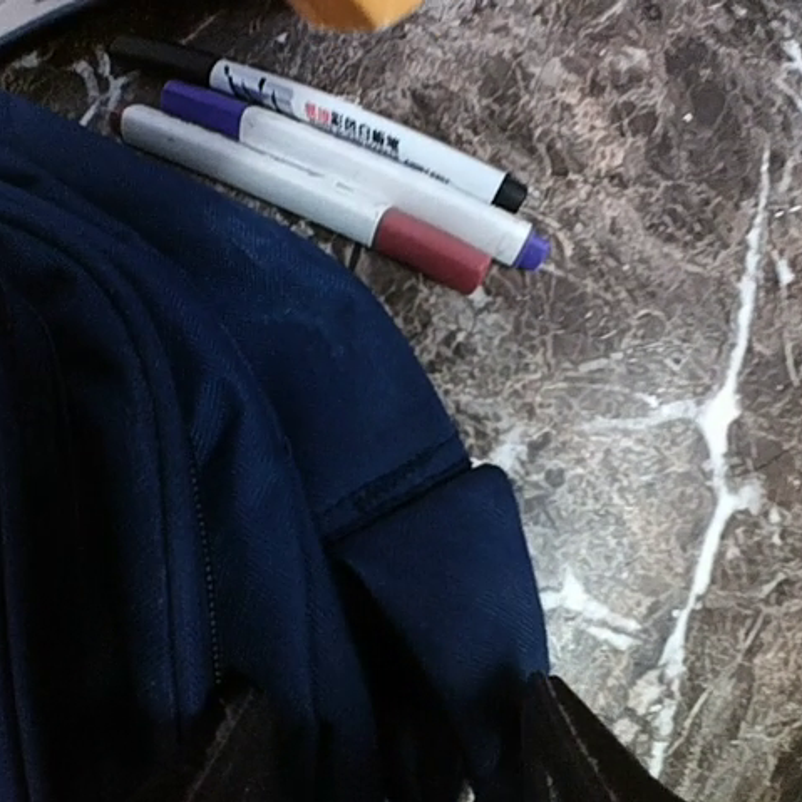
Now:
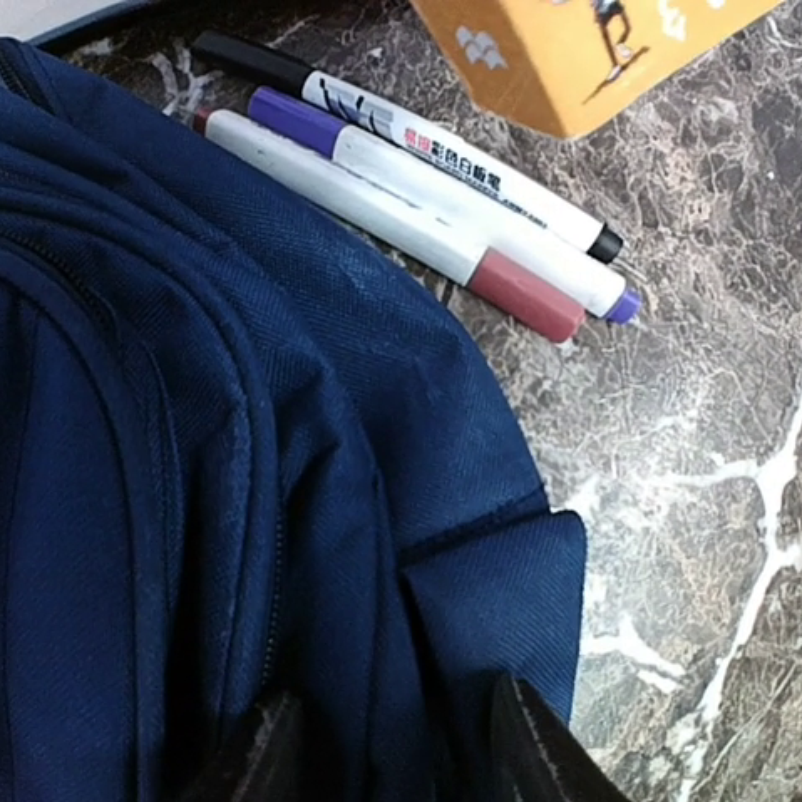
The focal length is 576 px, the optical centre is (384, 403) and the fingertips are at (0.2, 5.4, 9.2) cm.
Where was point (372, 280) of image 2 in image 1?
[265, 250]
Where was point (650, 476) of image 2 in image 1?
[578, 422]
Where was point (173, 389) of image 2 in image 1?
[64, 357]
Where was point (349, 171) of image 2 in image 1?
[253, 148]
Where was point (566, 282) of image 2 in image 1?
[471, 233]
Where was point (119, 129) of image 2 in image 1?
[25, 136]
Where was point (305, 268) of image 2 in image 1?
[201, 247]
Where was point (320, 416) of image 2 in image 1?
[221, 376]
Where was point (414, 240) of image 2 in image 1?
[318, 207]
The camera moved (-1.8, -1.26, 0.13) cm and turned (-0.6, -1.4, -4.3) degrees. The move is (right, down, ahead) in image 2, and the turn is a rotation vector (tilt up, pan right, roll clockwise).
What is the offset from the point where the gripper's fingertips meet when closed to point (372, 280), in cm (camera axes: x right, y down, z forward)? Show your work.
Match in image 1: (265, 250)
Lens distortion: small
With the camera's turn undone = (265, 250) rotated by (0.6, 1.4, 4.3) degrees = (291, 236)
Shift in x = 291 - 372 = -81 px
Pixels from centre = 291 - 384 = -93 px
Depth = (focal length * move right - pixels from centre * move ahead) / shift = (576 * (-1.8) - (-93) * 0.13) / (-81) = (-1036.8 - (-12.09)) / (-81) = -1024.71 / (-81) = 12.7 cm
Right of the camera = (x - centre x) * depth / focal length = (372 - 384) * 12.7 / 576 = -0.3 cm
Down from the camera = (y - centre y) * depth / focal length = (280 - 403) * 12.7 / 576 = -2.7 cm
From the fingertips = (right, down, depth) - fingertips = (-0.3, -2.7, 12.7) - (0.2, 5.4, 9.2) = (-0.5, -8.1, 3.5) cm
If I closed now, would that point be between the fingertips? no
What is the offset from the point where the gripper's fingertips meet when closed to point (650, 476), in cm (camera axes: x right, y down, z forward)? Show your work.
Match in image 1: (578, 422)
Lens distortion: too large to triangulate
Estimated depth ~ 14.7 cm
Right of the camera ~ 7.4 cm
Down from the camera ~ 2.0 cm
From the fingertips = (right, down, depth) - fingertips = (7.4, 2.0, 14.7) - (0.2, 5.4, 9.2) = (7.2, -3.4, 5.5) cm
If I closed now, would that point be between the fingertips? no
